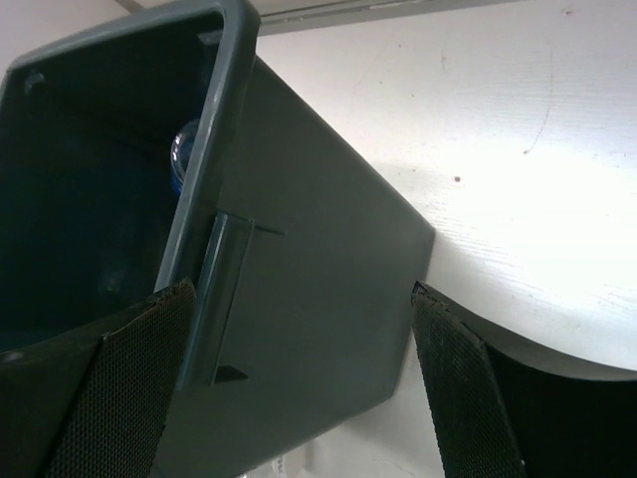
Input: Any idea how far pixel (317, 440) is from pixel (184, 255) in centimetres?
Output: 41.0 centimeters
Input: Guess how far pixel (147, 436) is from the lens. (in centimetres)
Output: 11.0 centimeters
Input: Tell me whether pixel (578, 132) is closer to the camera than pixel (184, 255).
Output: no
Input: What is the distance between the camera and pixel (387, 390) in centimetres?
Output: 41.3 centimeters
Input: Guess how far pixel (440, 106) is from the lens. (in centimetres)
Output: 47.5 centimeters
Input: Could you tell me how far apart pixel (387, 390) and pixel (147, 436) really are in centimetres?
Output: 34.3 centimeters
